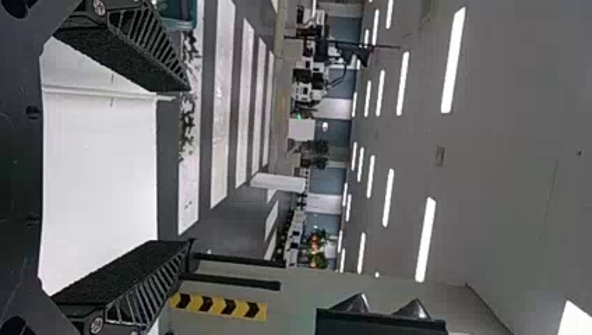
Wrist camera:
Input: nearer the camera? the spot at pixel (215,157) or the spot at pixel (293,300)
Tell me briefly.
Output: the spot at pixel (293,300)
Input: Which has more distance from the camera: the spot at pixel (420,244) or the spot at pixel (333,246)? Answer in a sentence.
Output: The farther one is the spot at pixel (333,246).
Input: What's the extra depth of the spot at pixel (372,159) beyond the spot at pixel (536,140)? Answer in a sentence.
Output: It's 6.43 m deeper.
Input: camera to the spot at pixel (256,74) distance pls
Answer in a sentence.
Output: I'd estimate 4.76 m.
